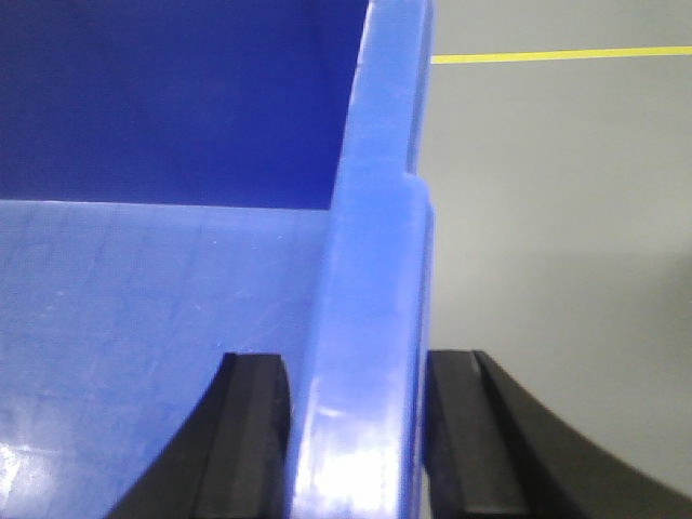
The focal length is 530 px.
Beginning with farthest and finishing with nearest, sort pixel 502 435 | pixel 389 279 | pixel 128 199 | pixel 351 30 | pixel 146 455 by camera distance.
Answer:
1. pixel 128 199
2. pixel 146 455
3. pixel 351 30
4. pixel 389 279
5. pixel 502 435

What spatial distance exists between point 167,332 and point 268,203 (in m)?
0.094

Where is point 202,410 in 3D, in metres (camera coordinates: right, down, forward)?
(-0.025, 0.029, 0.093)

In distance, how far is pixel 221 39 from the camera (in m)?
0.225

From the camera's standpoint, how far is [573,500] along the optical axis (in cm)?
6.5

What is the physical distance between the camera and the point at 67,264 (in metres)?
0.329

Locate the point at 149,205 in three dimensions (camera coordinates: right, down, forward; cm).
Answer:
(-12.5, -2.4, 34.3)

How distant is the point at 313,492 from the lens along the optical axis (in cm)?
8.7

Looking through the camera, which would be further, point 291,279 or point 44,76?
point 291,279

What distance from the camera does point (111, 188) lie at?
0.327 metres

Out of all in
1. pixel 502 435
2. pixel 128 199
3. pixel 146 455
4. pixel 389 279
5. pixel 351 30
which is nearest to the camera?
pixel 502 435

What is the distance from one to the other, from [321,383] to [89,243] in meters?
0.290

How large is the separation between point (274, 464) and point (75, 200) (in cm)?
31.7

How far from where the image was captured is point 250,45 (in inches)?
8.83

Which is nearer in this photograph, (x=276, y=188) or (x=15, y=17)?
(x=15, y=17)

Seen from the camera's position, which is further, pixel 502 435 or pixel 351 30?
pixel 351 30

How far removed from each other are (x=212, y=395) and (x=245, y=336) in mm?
185

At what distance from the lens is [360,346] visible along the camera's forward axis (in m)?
0.101

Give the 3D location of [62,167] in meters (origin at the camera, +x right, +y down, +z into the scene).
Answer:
(-0.164, -0.045, 0.313)

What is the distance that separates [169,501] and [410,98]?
3.74 inches

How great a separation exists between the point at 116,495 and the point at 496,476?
242 mm

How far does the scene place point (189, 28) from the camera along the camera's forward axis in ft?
0.743

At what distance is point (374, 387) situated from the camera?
0.096 metres
